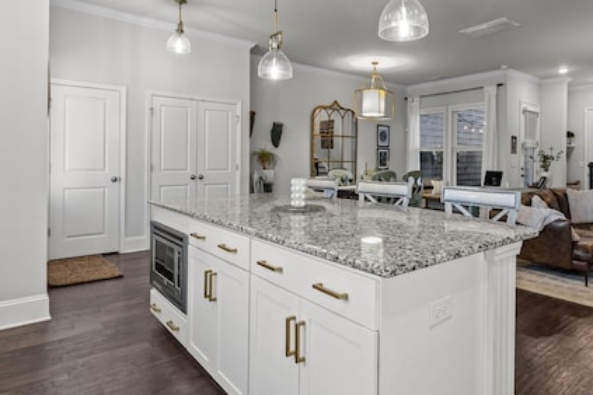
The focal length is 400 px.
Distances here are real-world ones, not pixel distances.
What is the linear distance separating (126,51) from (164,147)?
1223mm

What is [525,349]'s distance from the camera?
2514 mm

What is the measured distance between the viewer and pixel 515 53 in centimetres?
591

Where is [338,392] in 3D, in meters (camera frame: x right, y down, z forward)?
(0.14, 0.62, 1.33)

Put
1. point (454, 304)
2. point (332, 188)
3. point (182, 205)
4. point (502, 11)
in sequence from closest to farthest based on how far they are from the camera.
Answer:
point (454, 304)
point (182, 205)
point (332, 188)
point (502, 11)

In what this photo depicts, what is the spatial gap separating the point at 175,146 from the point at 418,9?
4.10 metres

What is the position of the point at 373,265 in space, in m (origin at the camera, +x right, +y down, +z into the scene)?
(0.23, 0.19, 1.15)

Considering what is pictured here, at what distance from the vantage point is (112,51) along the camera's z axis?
16.3ft

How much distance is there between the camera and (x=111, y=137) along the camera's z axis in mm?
5062

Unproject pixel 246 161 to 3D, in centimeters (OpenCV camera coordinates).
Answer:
(-70, -54, 607)

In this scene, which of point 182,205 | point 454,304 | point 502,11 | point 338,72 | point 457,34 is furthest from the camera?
point 338,72

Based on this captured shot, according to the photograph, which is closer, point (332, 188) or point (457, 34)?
point (332, 188)

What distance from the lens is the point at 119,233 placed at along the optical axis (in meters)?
5.21

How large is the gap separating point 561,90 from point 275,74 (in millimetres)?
7217

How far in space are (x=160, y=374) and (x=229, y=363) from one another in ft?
1.93

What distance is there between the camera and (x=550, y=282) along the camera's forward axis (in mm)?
3853

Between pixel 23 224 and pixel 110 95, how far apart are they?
233 centimetres

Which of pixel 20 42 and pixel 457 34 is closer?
pixel 20 42

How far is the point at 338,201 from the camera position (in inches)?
120

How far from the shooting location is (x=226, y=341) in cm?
205

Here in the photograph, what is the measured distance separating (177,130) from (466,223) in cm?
439

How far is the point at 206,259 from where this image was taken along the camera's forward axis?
2240 mm

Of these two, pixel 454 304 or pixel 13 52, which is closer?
pixel 454 304
